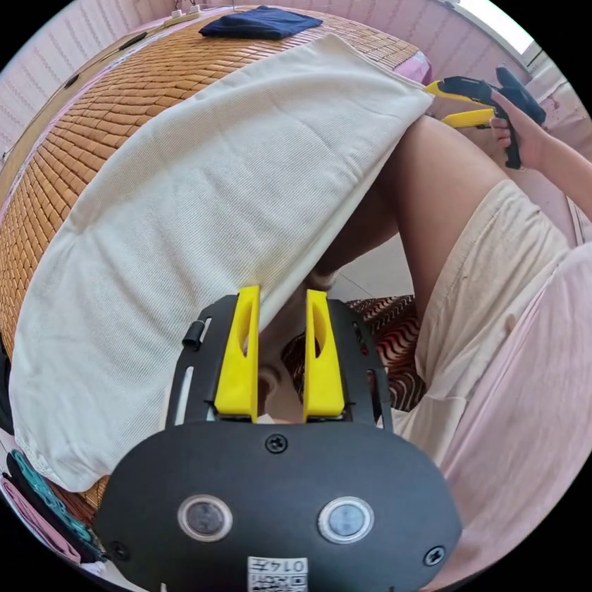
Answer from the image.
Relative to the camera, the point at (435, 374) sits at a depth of 18.0 cm.
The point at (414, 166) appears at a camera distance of 21.9 cm.
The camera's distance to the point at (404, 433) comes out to 16.0 cm.
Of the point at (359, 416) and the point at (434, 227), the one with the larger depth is the point at (434, 227).
